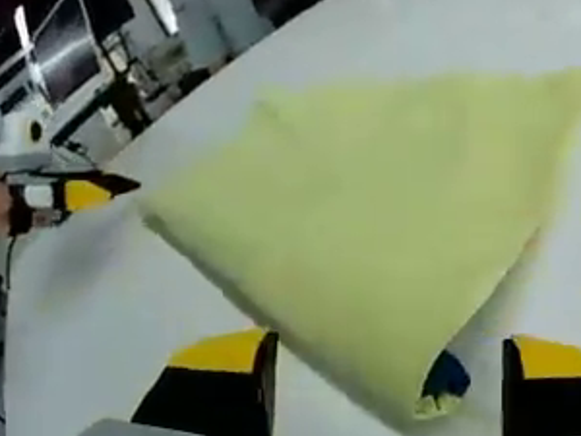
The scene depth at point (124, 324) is 28.8 cm.
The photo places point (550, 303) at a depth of 13.2 cm.
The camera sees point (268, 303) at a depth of 21.6 cm.
